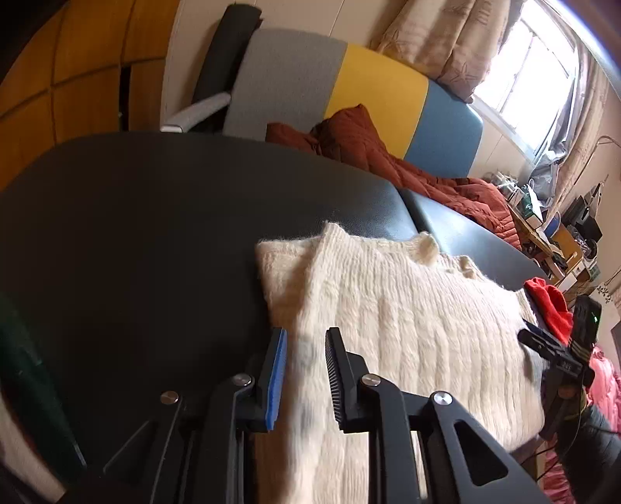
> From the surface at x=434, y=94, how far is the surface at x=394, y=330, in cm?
108.1 cm.
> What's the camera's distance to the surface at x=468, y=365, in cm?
15.6 cm.
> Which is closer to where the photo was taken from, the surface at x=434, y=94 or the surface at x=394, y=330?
The surface at x=394, y=330.
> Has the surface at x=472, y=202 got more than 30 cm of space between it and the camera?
Yes.
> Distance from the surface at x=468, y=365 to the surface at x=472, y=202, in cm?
64.4 cm.
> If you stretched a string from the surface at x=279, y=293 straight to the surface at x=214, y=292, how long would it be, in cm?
6.4 cm.
